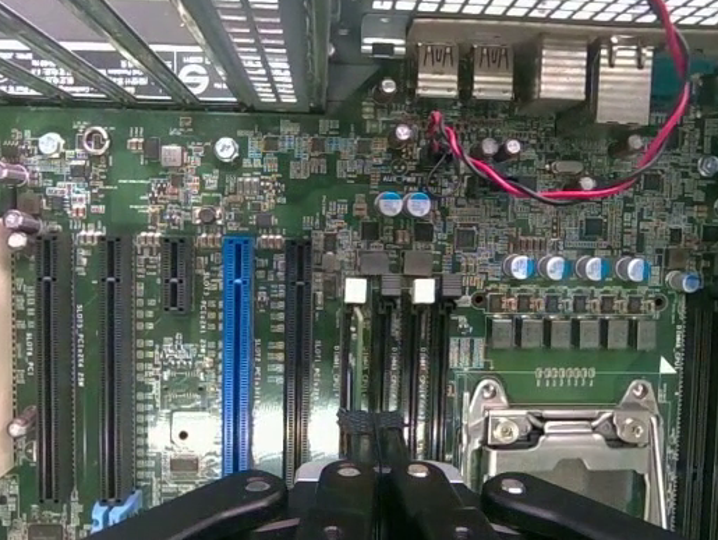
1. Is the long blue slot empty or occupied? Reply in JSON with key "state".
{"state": "empty"}
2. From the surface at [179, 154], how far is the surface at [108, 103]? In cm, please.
Best guess: 2.8 cm.
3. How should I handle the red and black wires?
Move them aside gently without tugging, so they don't pull loose or snag on the parts around them.
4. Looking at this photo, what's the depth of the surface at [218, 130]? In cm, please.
18.4 cm, roughly.
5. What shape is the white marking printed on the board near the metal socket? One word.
Triangle
